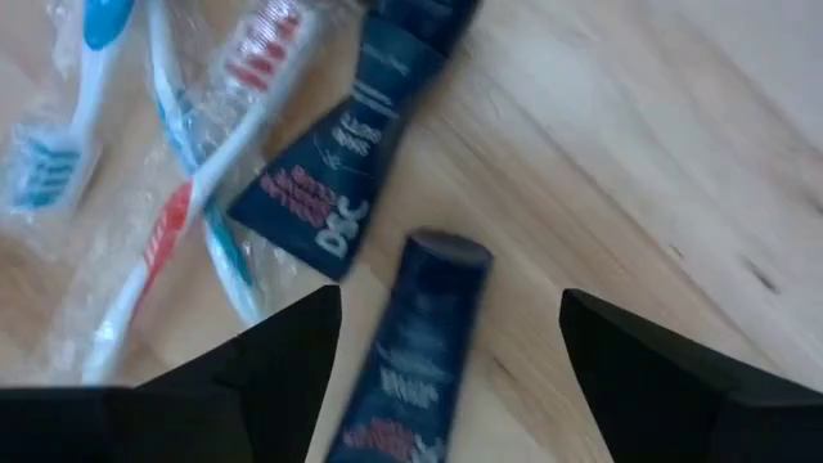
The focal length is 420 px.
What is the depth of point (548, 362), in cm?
14.7
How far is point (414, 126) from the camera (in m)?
0.142
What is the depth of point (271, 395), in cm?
6.8
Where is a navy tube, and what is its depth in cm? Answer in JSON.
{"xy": [414, 341], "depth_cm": 12.6}
